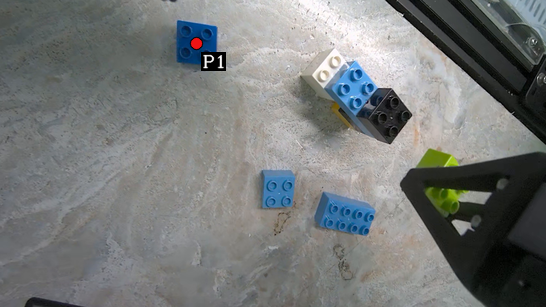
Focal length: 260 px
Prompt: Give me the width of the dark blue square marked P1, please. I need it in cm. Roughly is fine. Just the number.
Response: 3

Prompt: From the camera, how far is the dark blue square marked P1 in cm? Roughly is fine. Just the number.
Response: 22

